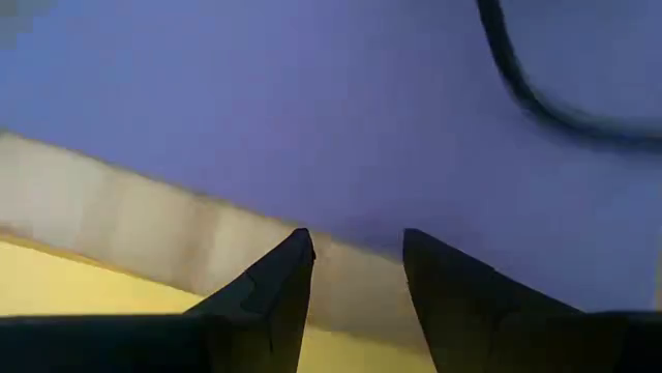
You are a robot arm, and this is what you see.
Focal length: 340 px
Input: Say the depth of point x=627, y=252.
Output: 0.101 meters.
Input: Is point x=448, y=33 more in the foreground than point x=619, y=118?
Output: Nope.
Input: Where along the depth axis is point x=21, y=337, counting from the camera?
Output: 0.034 meters.
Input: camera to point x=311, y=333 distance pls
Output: 0.107 meters.
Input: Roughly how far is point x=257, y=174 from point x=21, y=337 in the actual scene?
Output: 0.100 meters.
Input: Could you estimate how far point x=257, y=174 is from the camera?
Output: 0.132 meters.
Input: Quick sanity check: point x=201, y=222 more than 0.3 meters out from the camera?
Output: Nope.
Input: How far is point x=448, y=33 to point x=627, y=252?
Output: 0.101 meters.
